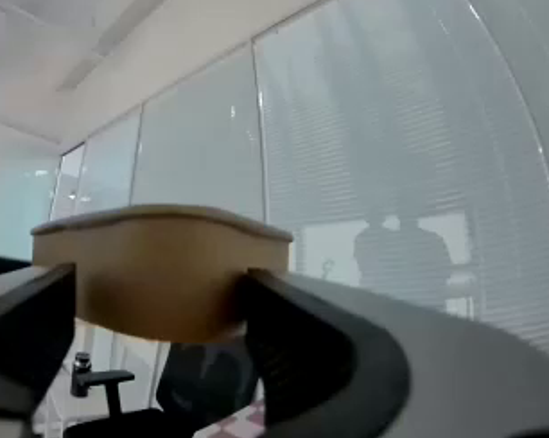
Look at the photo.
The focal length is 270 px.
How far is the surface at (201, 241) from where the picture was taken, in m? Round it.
0.09

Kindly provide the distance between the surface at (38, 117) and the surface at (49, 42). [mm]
1079

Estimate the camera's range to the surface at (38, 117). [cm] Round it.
238

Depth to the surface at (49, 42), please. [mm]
1799

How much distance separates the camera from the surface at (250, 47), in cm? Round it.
137

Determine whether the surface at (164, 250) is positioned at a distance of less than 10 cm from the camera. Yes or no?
yes

